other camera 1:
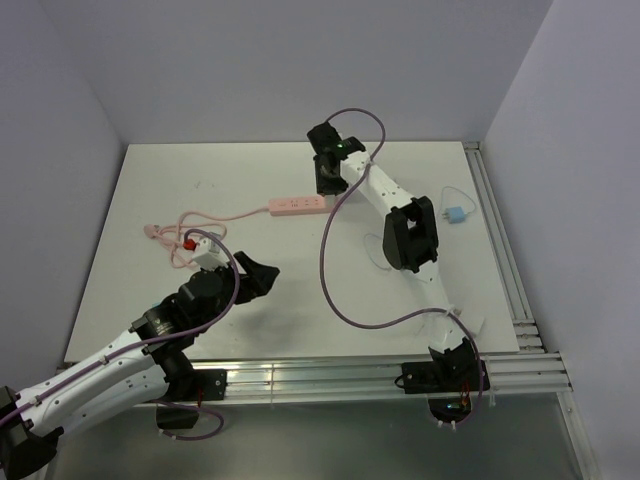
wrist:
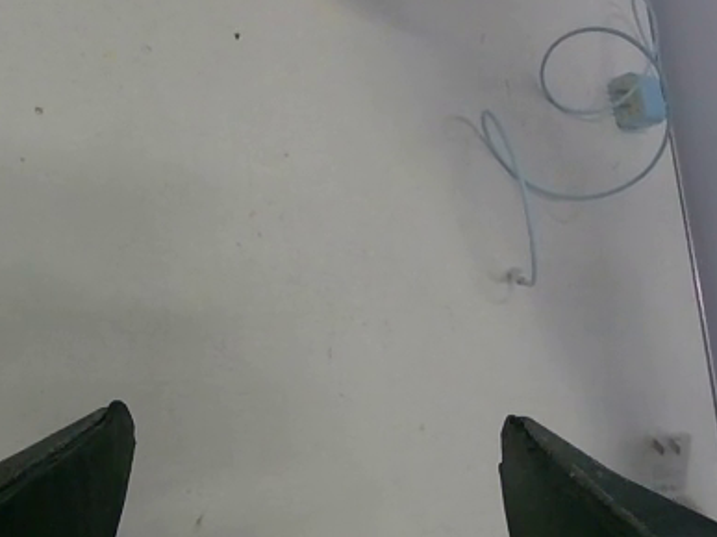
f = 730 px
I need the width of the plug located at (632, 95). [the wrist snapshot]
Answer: 1.8 in
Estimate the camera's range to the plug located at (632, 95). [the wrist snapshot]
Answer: 24.3 in
